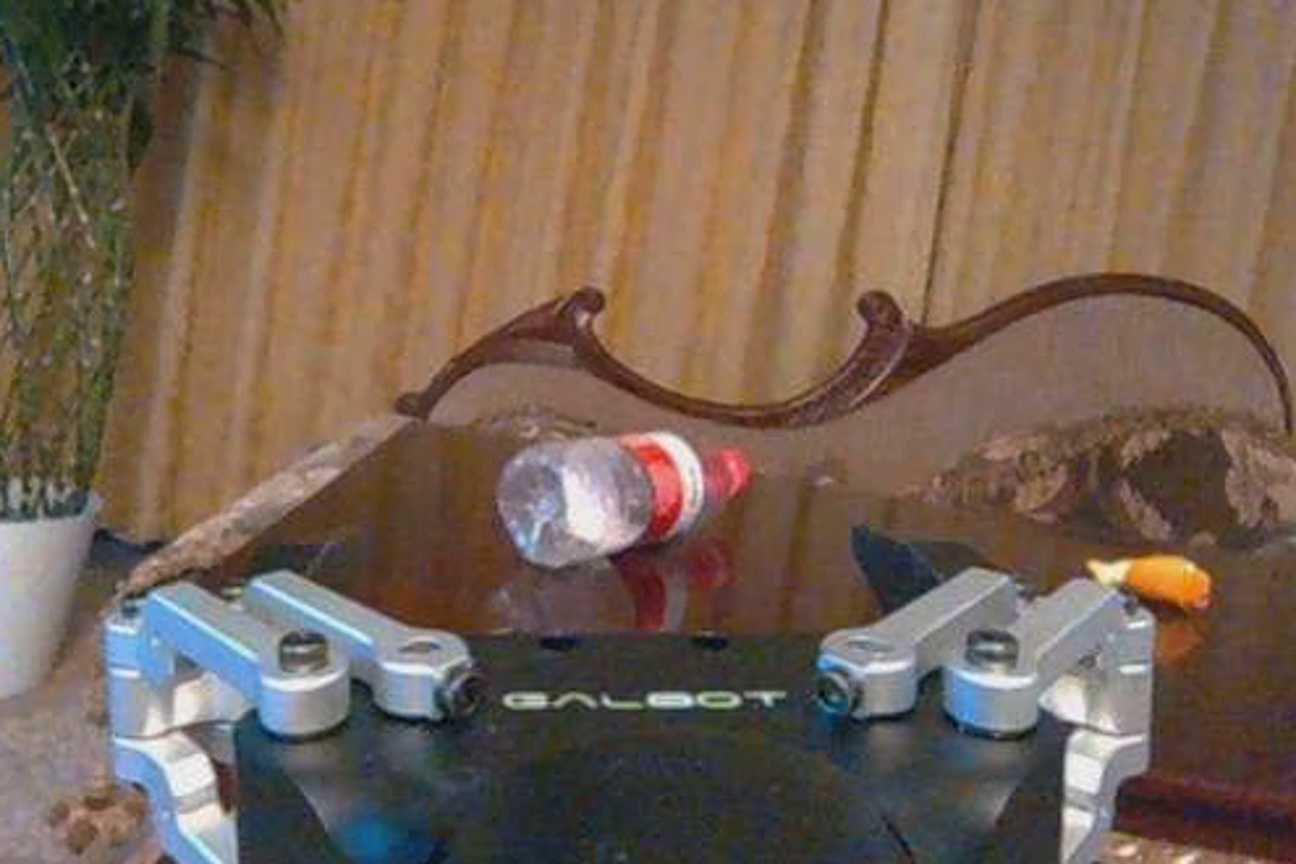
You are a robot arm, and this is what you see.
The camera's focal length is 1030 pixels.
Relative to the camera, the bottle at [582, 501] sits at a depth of 0.53 m.
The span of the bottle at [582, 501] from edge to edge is 0.06 m.
